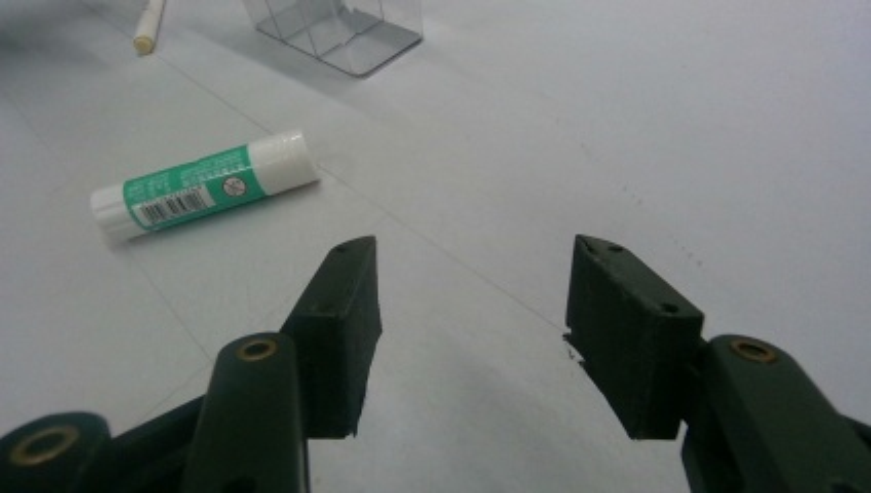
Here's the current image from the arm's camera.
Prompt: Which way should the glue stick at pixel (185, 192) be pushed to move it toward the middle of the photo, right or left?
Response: right

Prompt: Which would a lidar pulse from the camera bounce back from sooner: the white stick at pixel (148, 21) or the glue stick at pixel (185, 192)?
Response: the glue stick

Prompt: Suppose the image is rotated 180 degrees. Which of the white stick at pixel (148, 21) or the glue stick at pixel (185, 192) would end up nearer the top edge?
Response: the glue stick

